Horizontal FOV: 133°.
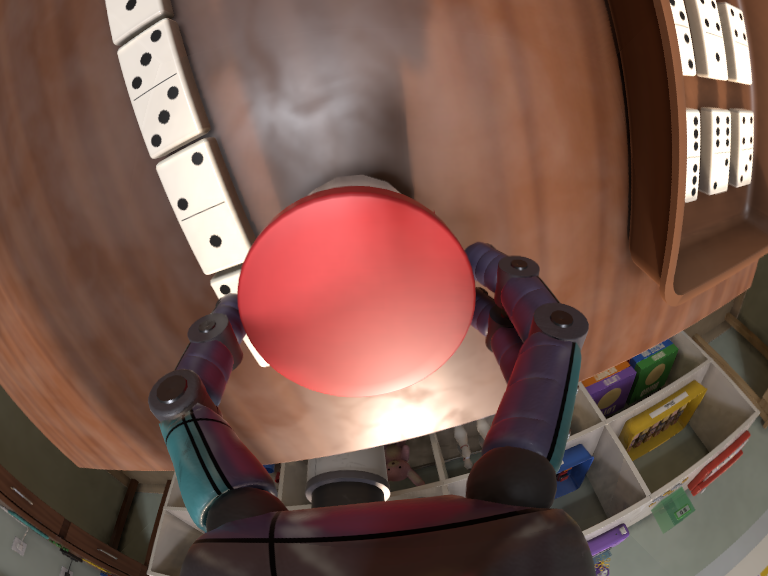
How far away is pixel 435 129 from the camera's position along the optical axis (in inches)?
4.60

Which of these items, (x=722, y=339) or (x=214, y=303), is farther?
(x=722, y=339)

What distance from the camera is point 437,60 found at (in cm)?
10.3

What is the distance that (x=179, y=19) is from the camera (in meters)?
0.081

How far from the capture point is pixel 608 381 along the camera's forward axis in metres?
1.129

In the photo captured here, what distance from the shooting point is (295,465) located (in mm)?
1266

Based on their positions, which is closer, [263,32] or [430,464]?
[263,32]

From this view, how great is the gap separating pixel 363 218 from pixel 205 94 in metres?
0.091

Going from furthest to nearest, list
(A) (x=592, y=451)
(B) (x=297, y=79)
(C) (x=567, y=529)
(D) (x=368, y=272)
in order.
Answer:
(A) (x=592, y=451), (B) (x=297, y=79), (D) (x=368, y=272), (C) (x=567, y=529)

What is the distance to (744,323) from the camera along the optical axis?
3.988 feet

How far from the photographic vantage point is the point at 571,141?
0.121m

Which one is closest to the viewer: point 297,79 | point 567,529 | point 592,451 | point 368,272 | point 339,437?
point 567,529

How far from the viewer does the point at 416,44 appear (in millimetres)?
99

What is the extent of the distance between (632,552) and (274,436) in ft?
4.949

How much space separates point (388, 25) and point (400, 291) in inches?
3.85

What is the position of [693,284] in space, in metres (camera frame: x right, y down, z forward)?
(0.166, -0.002, 0.123)

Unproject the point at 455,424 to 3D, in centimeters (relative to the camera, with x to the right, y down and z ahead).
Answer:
(4.8, 9.2, 20.7)

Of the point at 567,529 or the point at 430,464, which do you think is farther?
the point at 430,464

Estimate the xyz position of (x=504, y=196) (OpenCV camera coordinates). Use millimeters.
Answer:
(52, -39, 133)

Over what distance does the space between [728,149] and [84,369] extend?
1.443ft

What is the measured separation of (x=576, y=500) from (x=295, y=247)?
1575 millimetres

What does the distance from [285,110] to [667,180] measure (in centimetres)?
16.1

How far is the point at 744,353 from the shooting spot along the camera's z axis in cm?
112.9
